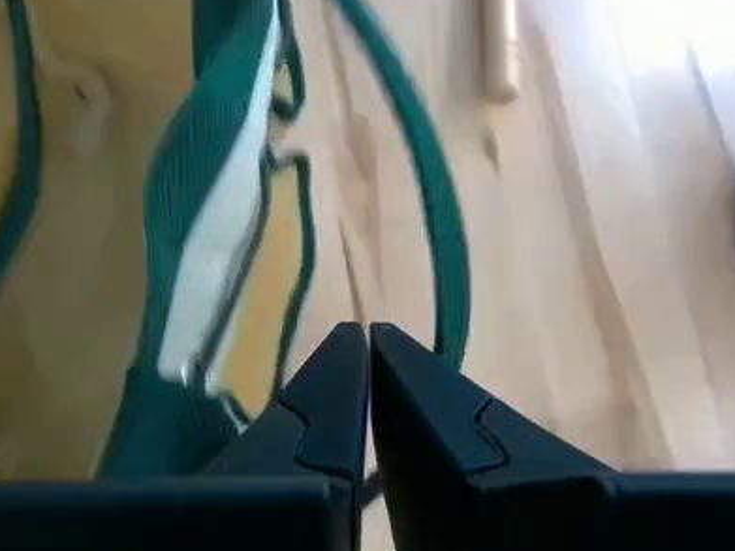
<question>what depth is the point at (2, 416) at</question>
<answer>~22.5 centimeters</answer>
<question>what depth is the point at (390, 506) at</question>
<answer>~9.3 centimeters</answer>
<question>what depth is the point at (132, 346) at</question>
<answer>~24.3 centimeters</answer>
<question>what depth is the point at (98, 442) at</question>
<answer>~23.3 centimeters</answer>
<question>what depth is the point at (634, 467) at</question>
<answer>~30.1 centimeters</answer>
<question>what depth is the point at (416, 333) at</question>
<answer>~28.0 centimeters</answer>
